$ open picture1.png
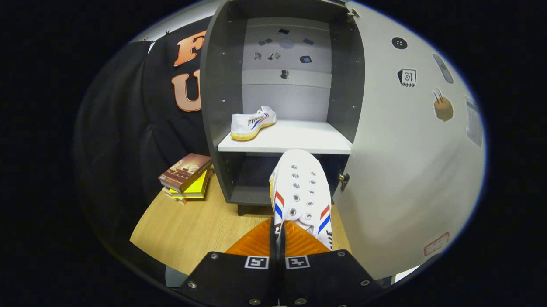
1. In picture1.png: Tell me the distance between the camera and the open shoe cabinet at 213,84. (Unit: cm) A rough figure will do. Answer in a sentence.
Looking through the camera, the open shoe cabinet at 213,84 is about 25 centimeters away.
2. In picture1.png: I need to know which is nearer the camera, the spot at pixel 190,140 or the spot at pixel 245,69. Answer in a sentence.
Looking at the spot at pixel 190,140 and the spot at pixel 245,69, what sits nearer the lens is the spot at pixel 245,69.
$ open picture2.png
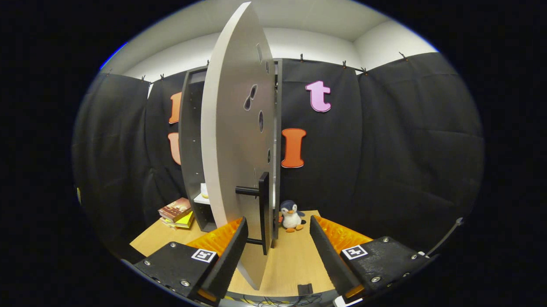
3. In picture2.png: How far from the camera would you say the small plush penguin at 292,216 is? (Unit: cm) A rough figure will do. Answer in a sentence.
Judging by eye, the small plush penguin at 292,216 is 72 centimeters from the camera.
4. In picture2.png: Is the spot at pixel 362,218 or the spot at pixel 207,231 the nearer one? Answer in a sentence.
Of the spot at pixel 362,218 and the spot at pixel 207,231, the camera is closer to the spot at pixel 207,231.
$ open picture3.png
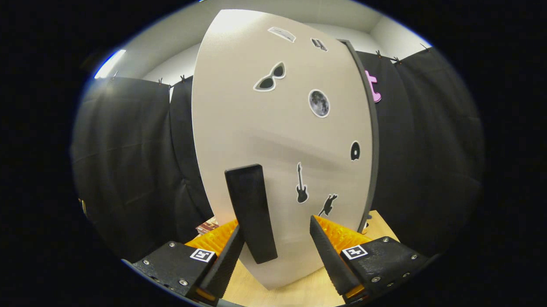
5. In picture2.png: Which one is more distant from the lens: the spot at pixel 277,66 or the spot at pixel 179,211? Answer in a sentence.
Ranking the spot at pixel 277,66 and the spot at pixel 179,211 by depth, the farther comes out as the spot at pixel 179,211.
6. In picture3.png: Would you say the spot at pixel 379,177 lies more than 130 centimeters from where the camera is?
No.
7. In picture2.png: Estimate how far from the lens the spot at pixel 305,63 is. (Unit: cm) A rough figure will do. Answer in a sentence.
The spot at pixel 305,63 lies at roughly 89 centimeters from the camera.
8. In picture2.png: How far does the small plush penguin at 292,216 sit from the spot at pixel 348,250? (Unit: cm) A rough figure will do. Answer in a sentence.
The small plush penguin at 292,216 lies at a distance from the spot at pixel 348,250 of about 73 centimeters.
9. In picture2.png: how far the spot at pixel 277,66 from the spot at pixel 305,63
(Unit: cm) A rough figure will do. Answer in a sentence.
In the real scene, the spot at pixel 277,66 and the spot at pixel 305,63 are separated by 71 centimeters, point to point.
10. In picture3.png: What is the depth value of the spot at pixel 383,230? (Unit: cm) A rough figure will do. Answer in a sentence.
From where the picture was taken, the spot at pixel 383,230 is about 47 centimeters away.
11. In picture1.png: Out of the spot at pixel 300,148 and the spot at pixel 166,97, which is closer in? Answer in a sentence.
Of the two, the spot at pixel 300,148 and the spot at pixel 166,97, the one nearest the camera is the spot at pixel 300,148.
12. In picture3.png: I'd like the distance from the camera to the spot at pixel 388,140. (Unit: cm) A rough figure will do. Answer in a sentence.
The spot at pixel 388,140 appears at a camera distance of 69 centimeters.
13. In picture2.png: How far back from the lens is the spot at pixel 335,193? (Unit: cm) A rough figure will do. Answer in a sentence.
The spot at pixel 335,193 lies at roughly 99 centimeters from the camera.
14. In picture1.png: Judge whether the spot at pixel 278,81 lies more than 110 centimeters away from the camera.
No.
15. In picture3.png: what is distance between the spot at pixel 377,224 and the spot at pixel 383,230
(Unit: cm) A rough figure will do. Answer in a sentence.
The distance separating the spot at pixel 377,224 and the spot at pixel 383,230 is roughly 7 centimeters.
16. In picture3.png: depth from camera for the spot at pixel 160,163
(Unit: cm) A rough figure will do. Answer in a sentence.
Seen from the camera, the spot at pixel 160,163 lies at a depth of 78 centimeters.
